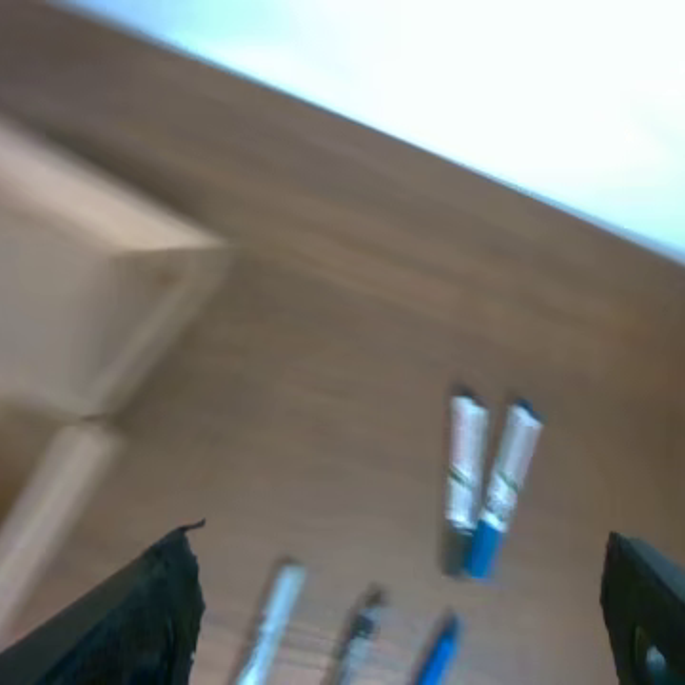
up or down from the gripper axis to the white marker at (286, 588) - Down.
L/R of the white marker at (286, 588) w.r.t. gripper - Left.
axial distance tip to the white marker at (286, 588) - 23.7 centimetres.
